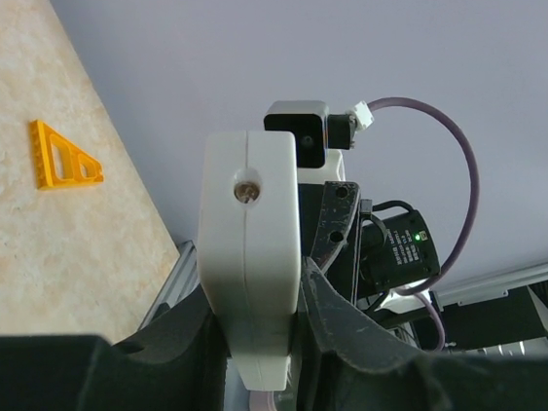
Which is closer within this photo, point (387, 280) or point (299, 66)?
point (387, 280)

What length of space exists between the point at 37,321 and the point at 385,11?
2.287 ft

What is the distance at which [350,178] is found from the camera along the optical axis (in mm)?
838

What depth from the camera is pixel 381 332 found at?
0.089 meters

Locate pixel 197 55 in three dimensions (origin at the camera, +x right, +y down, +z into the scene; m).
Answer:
(-0.141, -0.275, 0.768)

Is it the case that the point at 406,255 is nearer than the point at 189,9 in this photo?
Yes

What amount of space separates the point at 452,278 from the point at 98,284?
2.336 feet

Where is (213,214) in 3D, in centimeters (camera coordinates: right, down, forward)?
(-1.2, 0.2, 8.4)

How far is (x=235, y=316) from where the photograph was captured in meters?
0.098

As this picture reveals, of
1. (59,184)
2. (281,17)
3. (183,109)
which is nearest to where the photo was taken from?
(59,184)

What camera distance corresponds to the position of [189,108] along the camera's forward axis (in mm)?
808

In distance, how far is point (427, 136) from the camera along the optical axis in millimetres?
798

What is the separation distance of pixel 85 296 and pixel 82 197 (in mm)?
150

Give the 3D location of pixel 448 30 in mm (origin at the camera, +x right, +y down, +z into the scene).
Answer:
(297, -298, 724)

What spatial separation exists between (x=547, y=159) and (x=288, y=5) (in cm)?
56.0

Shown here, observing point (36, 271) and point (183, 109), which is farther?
point (183, 109)

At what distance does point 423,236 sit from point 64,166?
50.0 cm

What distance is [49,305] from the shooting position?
1.607 ft

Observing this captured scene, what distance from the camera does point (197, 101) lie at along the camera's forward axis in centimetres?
80.1

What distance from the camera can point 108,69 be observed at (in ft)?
2.582

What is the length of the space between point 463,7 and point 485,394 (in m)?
0.814

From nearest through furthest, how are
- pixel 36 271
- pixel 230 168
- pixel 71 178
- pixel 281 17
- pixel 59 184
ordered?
pixel 230 168, pixel 36 271, pixel 59 184, pixel 71 178, pixel 281 17

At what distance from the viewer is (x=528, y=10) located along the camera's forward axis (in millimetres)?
702
